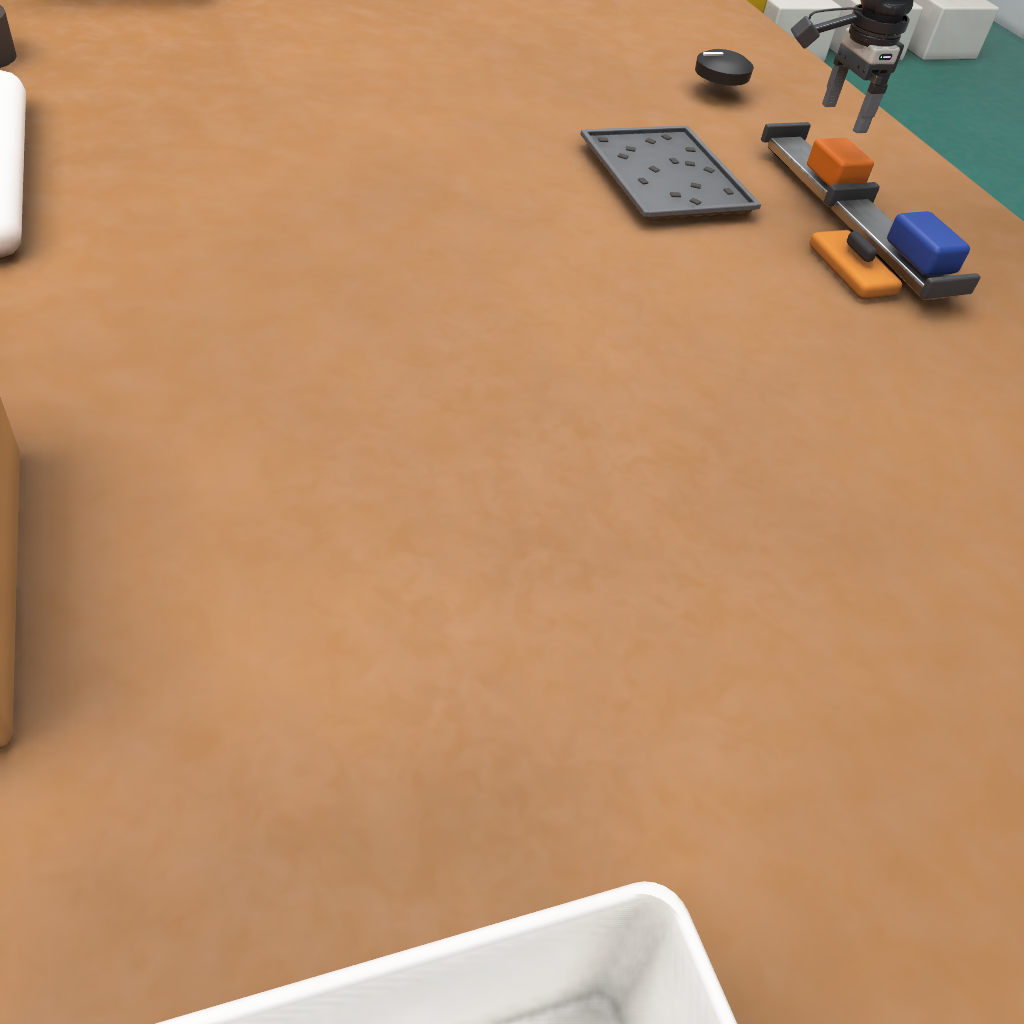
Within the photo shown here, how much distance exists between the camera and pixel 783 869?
645 millimetres

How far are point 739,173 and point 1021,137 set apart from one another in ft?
9.908

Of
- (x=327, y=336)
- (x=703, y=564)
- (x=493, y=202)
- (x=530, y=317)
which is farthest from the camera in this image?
(x=493, y=202)

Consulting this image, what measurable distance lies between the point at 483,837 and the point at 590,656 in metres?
0.173

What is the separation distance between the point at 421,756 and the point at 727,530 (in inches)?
14.08

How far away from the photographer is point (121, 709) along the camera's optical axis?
673 millimetres

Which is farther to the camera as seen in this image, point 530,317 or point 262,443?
point 530,317

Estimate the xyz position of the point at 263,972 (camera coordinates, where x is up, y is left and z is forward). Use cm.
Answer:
(-27.4, 14.8, 56.5)

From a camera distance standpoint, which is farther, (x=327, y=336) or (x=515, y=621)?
(x=327, y=336)

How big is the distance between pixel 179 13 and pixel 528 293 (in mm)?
902

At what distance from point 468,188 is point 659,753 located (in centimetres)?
82.9

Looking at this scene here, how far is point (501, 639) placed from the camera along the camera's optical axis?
0.751 m

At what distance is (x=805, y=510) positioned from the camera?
89.2cm

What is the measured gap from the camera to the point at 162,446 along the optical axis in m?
0.857

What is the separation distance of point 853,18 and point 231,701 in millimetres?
1090

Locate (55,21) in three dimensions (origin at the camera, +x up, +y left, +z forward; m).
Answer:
(0.754, 0.702, 1.460)

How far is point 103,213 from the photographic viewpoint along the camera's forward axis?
110.7cm

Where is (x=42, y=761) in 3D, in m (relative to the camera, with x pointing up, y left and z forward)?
(-0.168, 0.317, 0.640)

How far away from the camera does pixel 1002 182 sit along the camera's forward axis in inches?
133.49

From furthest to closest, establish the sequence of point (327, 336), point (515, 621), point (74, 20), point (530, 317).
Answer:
point (74, 20) → point (530, 317) → point (327, 336) → point (515, 621)

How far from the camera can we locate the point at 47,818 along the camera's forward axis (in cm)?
61.4

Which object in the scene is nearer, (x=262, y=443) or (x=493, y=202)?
(x=262, y=443)

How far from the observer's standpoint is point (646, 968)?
0.502 metres
